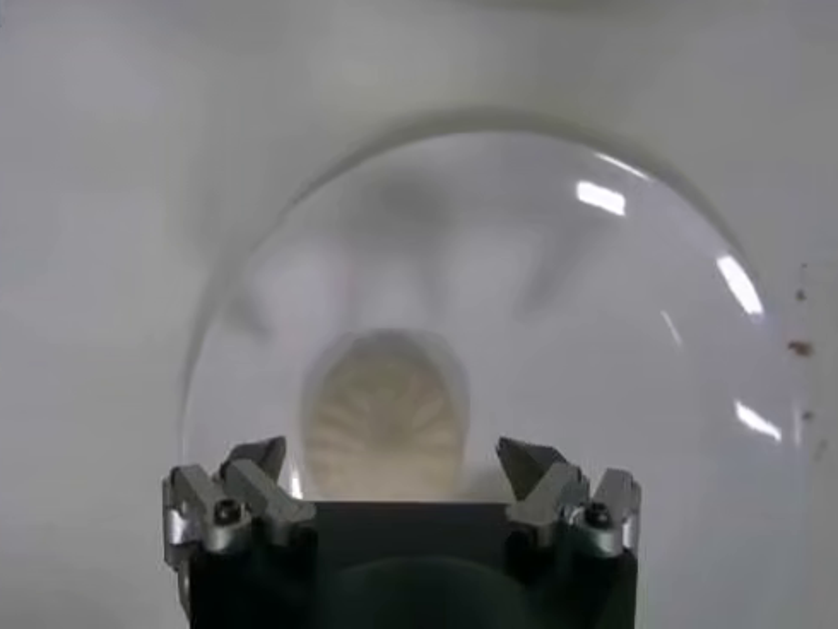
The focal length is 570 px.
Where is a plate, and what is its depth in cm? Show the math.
Location: (566, 325)
Edges: (256, 254), (800, 454)
Apparent size = sqrt((800 - 256)**2 + (454 - 254)**2) = 580 px
True size ~ 30.8 cm
Distance = focal length * true size / apparent size = 570 * 30.8 / 580 = 30.3 cm
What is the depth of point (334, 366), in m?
0.288
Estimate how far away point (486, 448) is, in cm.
29.8
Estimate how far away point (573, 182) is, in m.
0.289
